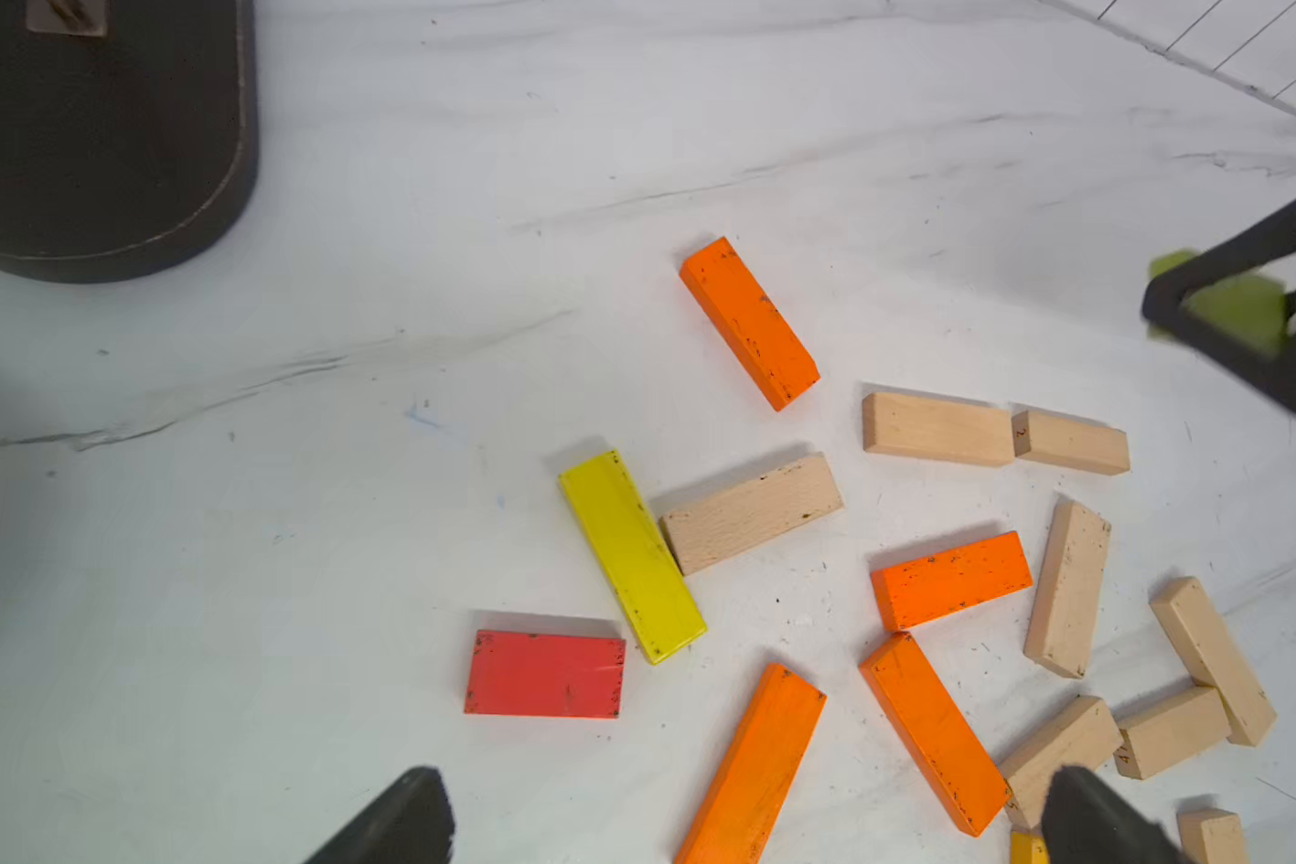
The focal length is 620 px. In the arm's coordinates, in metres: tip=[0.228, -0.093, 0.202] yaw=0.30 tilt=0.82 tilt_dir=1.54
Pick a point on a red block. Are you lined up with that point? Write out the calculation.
Red block: pixel (533, 674)
Where the gripper would land if lowered straight down: (582, 699)
Offset right in the picture ~ -0.020 m
Offset up in the picture ~ 0.009 m
Picture right, in the arm's axes = (cos(yaw), sin(yaw)) = (cos(0.30), sin(0.30)) = (0.955, 0.296)
Picture up, in the arm's axes = (-sin(yaw), cos(yaw)) = (-0.296, 0.955)
Move = offset right * picture right + offset up * picture up = -0.020 * (0.955, 0.296) + 0.009 * (-0.296, 0.955) = (-0.022, 0.003) m
Goal = tip + move = (0.228, -0.093) + (-0.022, 0.003) = (0.206, -0.090) m
Length of the move = sqrt((-0.022)**2 + 0.003**2) = 0.022 m
Lined up (within 0.02 m)? 0.022 >= 0.02, so no
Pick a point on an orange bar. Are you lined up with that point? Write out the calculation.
Orange bar: pixel (746, 795)
Where the gripper would land if lowered straight down: (582, 699)
Offset right in the picture ~ 0.072 m
Offset up in the picture ~ -0.038 m
Picture right, in the arm's axes = (cos(yaw), sin(yaw)) = (cos(0.30), sin(0.30)) = (0.955, 0.296)
Picture up, in the arm's axes = (-sin(yaw), cos(yaw)) = (-0.296, 0.955)
Move = offset right * picture right + offset up * picture up = 0.072 * (0.955, 0.296) + (-0.038) * (-0.296, 0.955) = (0.080, -0.015) m
Goal = tip + move = (0.228, -0.093) + (0.080, -0.015) = (0.308, -0.108) m
Length of the move = sqrt(0.080**2 + (-0.015)**2) = 0.081 m
Lined up (within 0.02 m)? 0.081 >= 0.02, so no
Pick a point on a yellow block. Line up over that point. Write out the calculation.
Yellow block: pixel (601, 491)
Where the gripper would land if lowered straight down: (582, 699)
Offset right in the picture ~ 0.004 m
Offset up in the picture ~ 0.083 m
Picture right, in the arm's axes = (cos(yaw), sin(yaw)) = (cos(0.30), sin(0.30)) = (0.955, 0.296)
Picture up, in the arm's axes = (-sin(yaw), cos(yaw)) = (-0.296, 0.955)
Move = offset right * picture right + offset up * picture up = 0.004 * (0.955, 0.296) + 0.083 * (-0.296, 0.955) = (-0.021, 0.080) m
Goal = tip + move = (0.228, -0.093) + (-0.021, 0.080) = (0.207, -0.013) m
Length of the move = sqrt((-0.021)**2 + 0.080**2) = 0.083 m
Lined up before moving (within 0.02 m)? 0.083 >= 0.02, so no
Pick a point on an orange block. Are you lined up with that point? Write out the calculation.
Orange block: pixel (722, 285)
Where the gripper would land if lowered straight down: (582, 699)
Offset right in the picture ~ 0.059 m
Offset up in the picture ~ 0.189 m
Picture right, in the arm's axes = (cos(yaw), sin(yaw)) = (cos(0.30), sin(0.30)) = (0.955, 0.296)
Picture up, in the arm's axes = (-sin(yaw), cos(yaw)) = (-0.296, 0.955)
Move = offset right * picture right + offset up * picture up = 0.059 * (0.955, 0.296) + 0.189 * (-0.296, 0.955) = (0.000, 0.198) m
Goal = tip + move = (0.228, -0.093) + (0.000, 0.198) = (0.228, 0.105) m
Length of the move = sqrt(0.000**2 + 0.198**2) = 0.198 m
Lined up (within 0.02 m)? 0.198 >= 0.02, so no
